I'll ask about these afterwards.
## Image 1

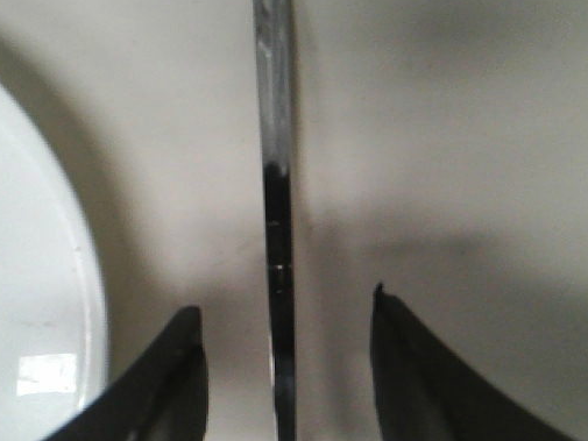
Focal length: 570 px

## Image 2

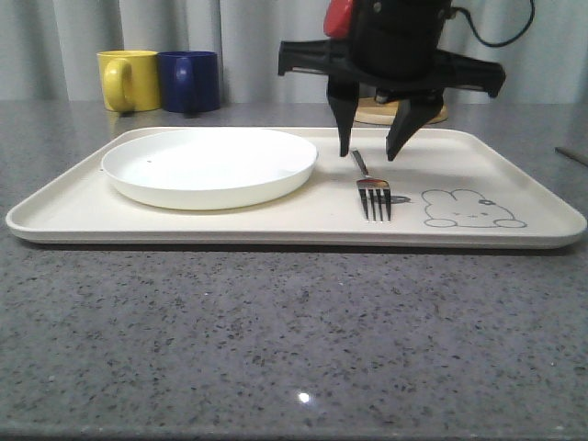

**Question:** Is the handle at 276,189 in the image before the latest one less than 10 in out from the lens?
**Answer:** yes

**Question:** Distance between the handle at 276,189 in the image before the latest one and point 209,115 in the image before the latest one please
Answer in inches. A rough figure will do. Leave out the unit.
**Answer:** 1

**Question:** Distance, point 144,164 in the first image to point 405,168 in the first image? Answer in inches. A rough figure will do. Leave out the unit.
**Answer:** 3

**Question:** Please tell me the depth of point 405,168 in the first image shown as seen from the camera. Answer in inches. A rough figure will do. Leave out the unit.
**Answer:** 6

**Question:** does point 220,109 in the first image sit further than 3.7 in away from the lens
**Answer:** yes

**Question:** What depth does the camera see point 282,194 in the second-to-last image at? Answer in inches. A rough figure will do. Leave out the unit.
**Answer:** 6

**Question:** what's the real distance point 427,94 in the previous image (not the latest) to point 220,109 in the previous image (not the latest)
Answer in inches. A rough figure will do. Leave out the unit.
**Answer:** 2

